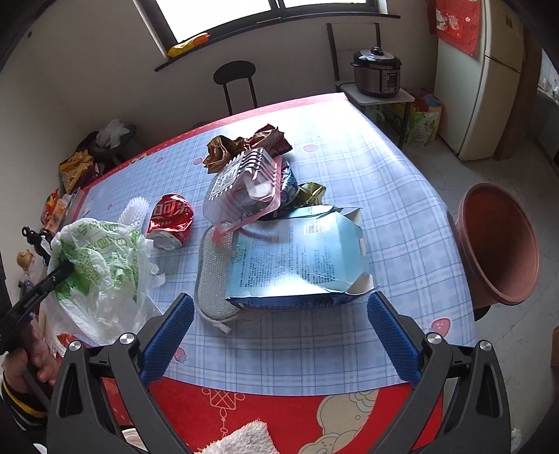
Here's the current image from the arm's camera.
1. For this image, is the camera closer to the spot at [277, 87] or not, when compared with the spot at [379, 265]? True or false?
false
2. Tell me the distance between the spot at [277, 87] and the spot at [411, 80]. Tell me briefly.
~1.07 m
3. The spot at [411, 77] or the spot at [366, 209], farther from camera? Tell me briefly.
The spot at [411, 77].
